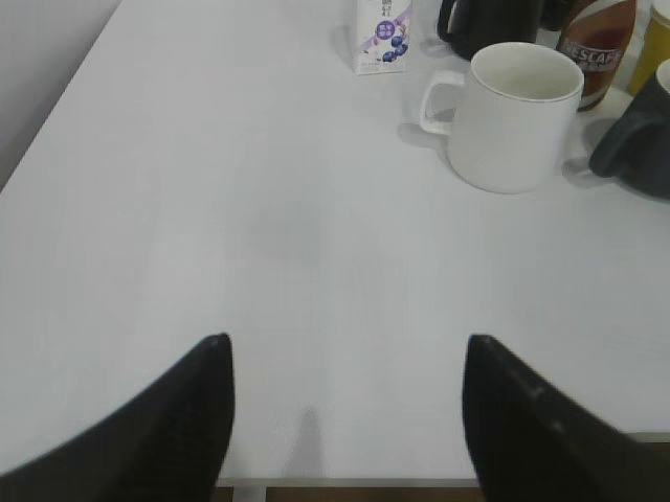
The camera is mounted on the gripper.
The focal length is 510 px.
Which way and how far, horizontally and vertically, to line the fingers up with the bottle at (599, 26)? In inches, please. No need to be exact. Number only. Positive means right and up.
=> [9, 3]
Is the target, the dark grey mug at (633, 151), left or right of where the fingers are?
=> right
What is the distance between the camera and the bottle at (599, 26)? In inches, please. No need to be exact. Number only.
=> 17
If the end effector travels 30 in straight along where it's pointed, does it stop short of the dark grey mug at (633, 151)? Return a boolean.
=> false
